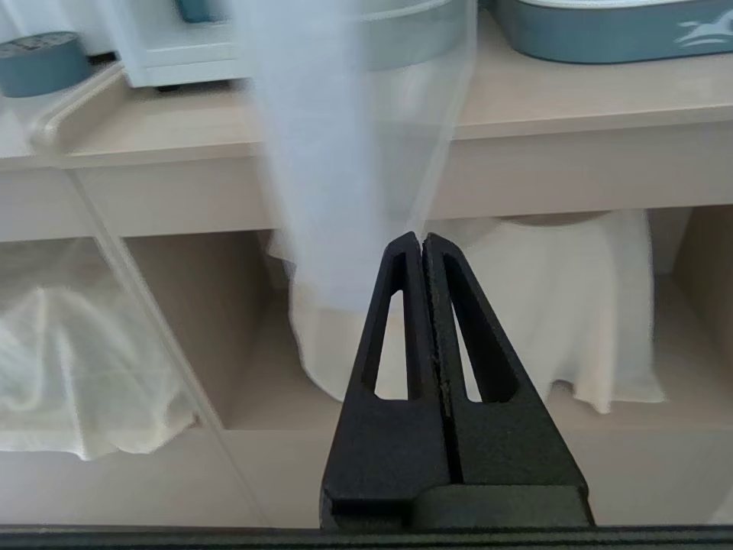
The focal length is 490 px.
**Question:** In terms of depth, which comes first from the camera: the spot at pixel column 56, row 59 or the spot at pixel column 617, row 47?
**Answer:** I'd say the spot at pixel column 617, row 47.

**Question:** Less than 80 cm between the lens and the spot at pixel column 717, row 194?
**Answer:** yes

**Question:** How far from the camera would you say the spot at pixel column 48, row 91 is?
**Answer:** The spot at pixel column 48, row 91 sits about 65.5 cm away.

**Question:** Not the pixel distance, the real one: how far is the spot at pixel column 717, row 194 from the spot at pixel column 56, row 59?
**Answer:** The distance is about 78.2 cm.

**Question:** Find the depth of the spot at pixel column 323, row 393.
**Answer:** Estimated at 83.5 cm.

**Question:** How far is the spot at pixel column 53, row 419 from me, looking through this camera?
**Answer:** Close to 84.5 cm.

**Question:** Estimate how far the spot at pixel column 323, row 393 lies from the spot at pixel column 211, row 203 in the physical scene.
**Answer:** Somewhere around 42.9 cm.

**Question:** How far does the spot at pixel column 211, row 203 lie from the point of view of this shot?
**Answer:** I'd estimate 51.4 cm.

